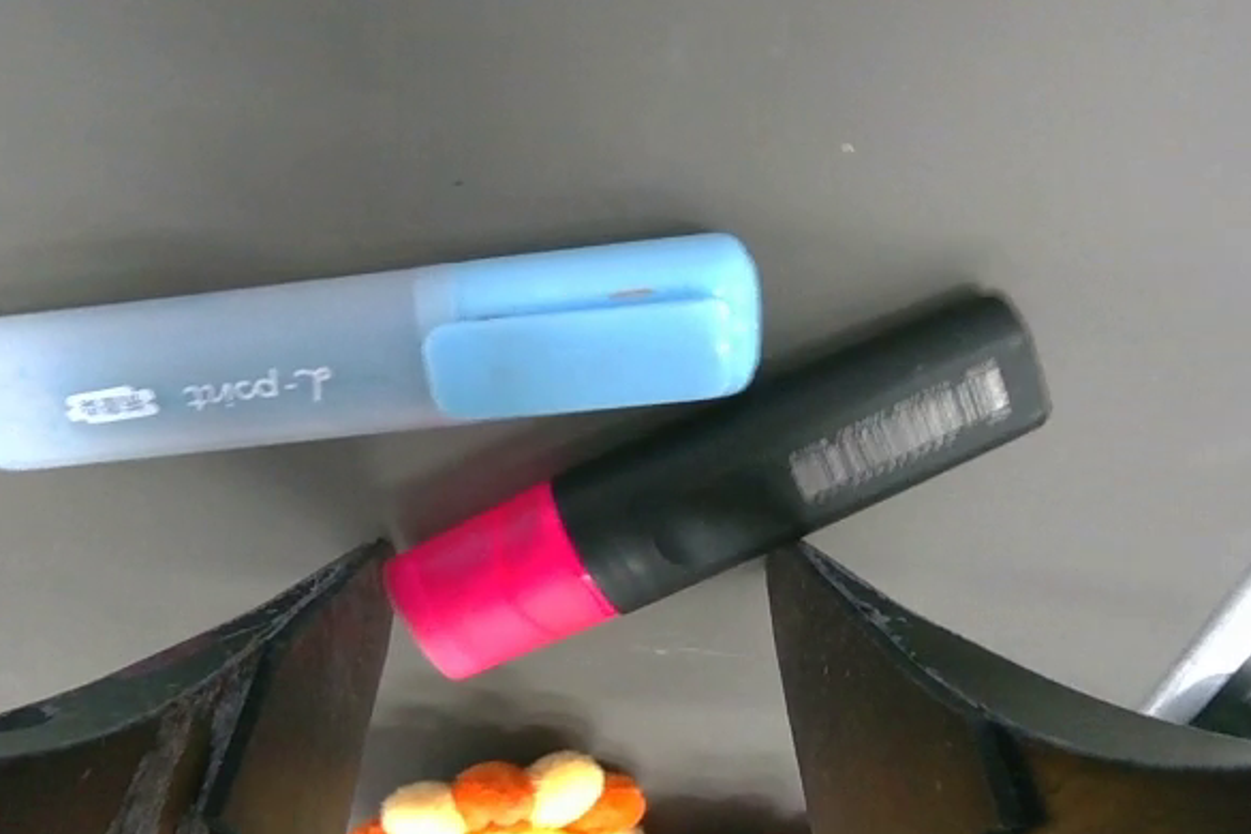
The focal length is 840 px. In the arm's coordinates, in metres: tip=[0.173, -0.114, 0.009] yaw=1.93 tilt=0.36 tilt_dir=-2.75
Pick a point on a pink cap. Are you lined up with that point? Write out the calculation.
Pink cap: at (495, 589)
Spot straight below the gripper: (579, 555)
Offset right in the picture ≈ -0.013 m
Offset up in the picture ≈ 0.004 m
Picture right, in the arm's axes = (cos(yaw), sin(yaw)) = (cos(1.93), sin(1.93)) = (-0.352, 0.936)
Picture up, in the arm's axes = (-sin(yaw), cos(yaw)) = (-0.936, -0.352)
Move = offset right * picture right + offset up * picture up = -0.013 * (-0.352, 0.936) + 0.004 * (-0.936, -0.352) = (0.001, -0.014) m
Target = tip + move = (0.173, -0.114) + (0.001, -0.014) = (0.174, -0.128) m
Distance to move = sqrt(0.001^2 + (-0.014)^2) = 0.014 m
Lined up (within 0.02 m)? 0.014 < 0.02, so yes
